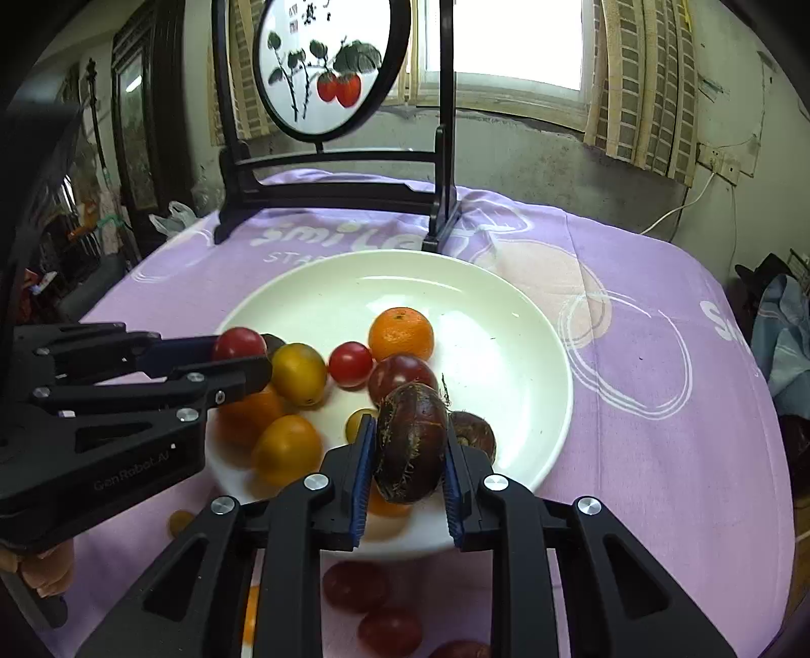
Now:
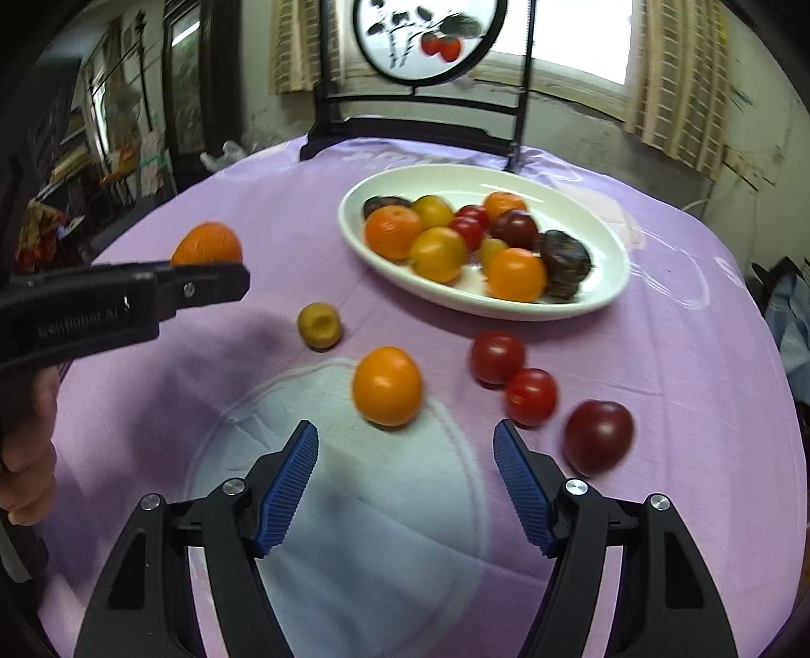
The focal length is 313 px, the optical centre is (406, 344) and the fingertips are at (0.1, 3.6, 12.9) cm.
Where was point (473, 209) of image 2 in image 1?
[353, 346]
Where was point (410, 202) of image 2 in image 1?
[275, 348]
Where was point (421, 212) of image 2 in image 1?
[280, 375]
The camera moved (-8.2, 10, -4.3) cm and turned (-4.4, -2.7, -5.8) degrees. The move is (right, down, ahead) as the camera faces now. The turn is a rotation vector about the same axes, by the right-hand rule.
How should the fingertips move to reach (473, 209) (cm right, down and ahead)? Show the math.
Same point in image 1: (353, 346)
Lens distortion: too large to triangulate
Depth by eye ≈ 24.1 cm
Right of the camera ≈ 5.6 cm
Down from the camera ≈ -11.4 cm
Offset = (right, down, depth) − fingertips = (5.6, -11.4, 24.1) − (0.1, 3.6, 12.9) = (5.5, -15.0, 11.2) cm
Would the fingertips close on that exact spot? no
